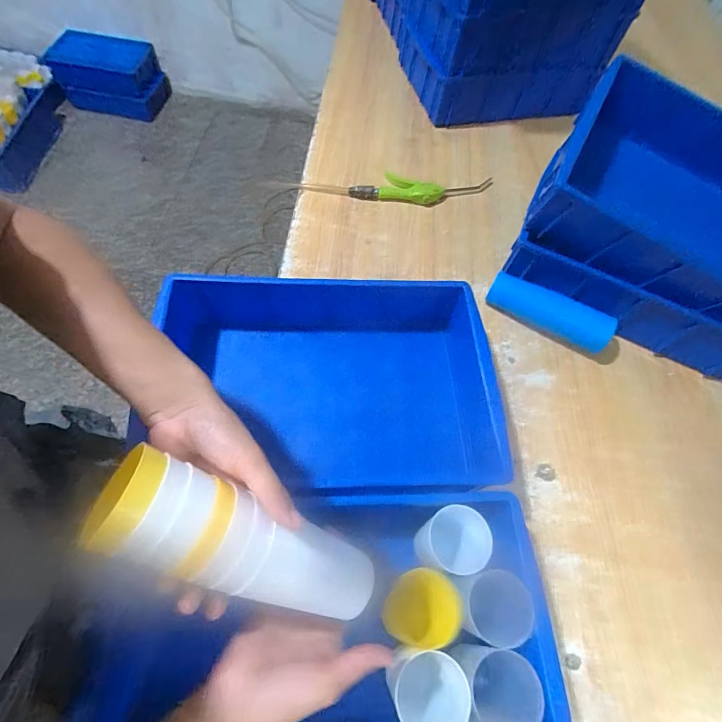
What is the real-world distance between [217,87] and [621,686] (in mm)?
2373

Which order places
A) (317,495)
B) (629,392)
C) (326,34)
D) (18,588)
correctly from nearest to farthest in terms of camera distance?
(18,588) < (317,495) < (629,392) < (326,34)

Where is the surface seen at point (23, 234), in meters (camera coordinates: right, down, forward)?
(-0.240, -0.090, 0.286)

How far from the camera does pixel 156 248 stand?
1.590 m

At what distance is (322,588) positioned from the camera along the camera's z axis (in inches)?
11.44

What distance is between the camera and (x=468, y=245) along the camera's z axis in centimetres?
72.1

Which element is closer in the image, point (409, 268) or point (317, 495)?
point (317, 495)

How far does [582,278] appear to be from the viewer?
24.22 inches

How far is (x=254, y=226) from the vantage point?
1631 millimetres

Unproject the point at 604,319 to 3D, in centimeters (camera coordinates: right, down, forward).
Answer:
(36.3, -6.2, 59.8)

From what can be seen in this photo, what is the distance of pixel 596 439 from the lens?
570 mm

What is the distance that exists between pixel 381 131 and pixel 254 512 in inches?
33.61

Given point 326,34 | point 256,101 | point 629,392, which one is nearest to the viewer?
point 629,392

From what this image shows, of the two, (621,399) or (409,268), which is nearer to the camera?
(621,399)

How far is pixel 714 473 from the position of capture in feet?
1.843

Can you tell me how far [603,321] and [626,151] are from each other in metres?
0.267

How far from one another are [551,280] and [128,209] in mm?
1670

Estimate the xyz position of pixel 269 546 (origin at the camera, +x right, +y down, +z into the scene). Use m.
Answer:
(-0.062, 0.126, 0.272)

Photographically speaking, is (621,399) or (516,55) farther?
(516,55)

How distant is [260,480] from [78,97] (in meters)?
2.245

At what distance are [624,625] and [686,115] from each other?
2.309 ft

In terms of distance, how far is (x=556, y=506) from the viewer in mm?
527

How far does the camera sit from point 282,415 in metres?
0.544
